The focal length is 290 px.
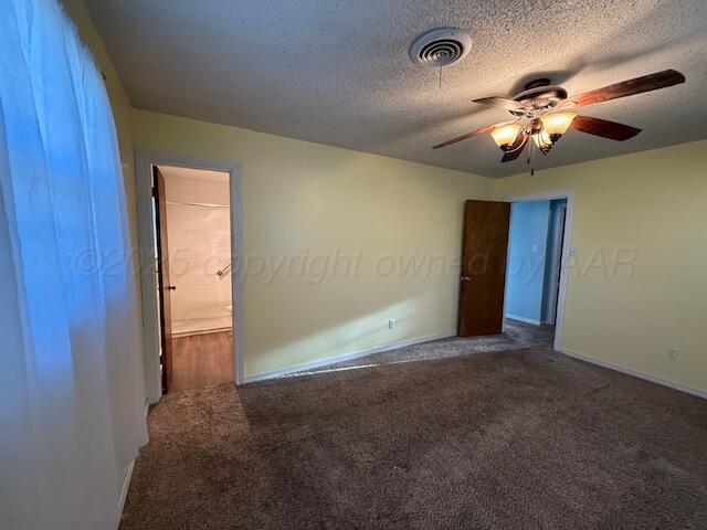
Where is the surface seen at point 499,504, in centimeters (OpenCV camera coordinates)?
(79, 129, 156)

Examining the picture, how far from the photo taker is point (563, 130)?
1756mm

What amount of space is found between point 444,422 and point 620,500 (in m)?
1.00

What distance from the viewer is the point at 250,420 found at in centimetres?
224

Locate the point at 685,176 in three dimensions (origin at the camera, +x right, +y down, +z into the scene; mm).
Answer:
(3166, -848, 2766)

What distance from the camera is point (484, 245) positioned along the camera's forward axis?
166 inches

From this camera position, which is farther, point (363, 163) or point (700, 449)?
point (363, 163)

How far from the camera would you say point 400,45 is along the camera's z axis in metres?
1.46

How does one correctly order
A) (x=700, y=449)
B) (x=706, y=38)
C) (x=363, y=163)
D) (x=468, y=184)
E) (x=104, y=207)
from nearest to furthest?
(x=104, y=207) → (x=706, y=38) → (x=700, y=449) → (x=363, y=163) → (x=468, y=184)

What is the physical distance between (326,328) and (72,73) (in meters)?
2.72

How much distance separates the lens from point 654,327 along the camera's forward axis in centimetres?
300

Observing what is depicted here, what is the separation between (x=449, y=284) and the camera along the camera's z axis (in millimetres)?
4203

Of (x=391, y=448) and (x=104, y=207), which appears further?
(x=391, y=448)

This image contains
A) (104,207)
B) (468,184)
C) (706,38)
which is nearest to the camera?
(104,207)

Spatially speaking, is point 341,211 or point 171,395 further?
point 341,211

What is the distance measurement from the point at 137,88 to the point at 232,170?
0.81 m

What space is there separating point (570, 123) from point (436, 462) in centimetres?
223

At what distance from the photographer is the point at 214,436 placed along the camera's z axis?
2047mm

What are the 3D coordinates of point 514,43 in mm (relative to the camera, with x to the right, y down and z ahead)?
(792, -1092, 1430)

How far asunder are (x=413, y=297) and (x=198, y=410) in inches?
105

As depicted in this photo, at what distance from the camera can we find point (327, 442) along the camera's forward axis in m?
2.01

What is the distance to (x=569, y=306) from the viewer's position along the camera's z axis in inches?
144

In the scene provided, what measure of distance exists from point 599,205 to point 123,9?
14.5 ft
